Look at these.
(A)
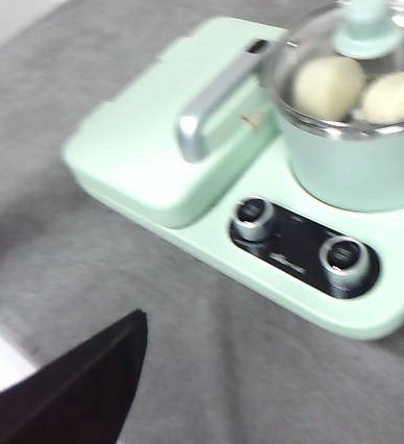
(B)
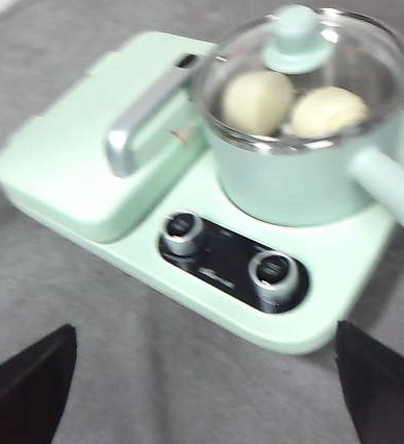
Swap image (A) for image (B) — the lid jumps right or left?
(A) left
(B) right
A
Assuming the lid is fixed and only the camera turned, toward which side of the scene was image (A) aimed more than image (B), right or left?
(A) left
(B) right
A
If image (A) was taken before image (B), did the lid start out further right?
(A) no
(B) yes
B
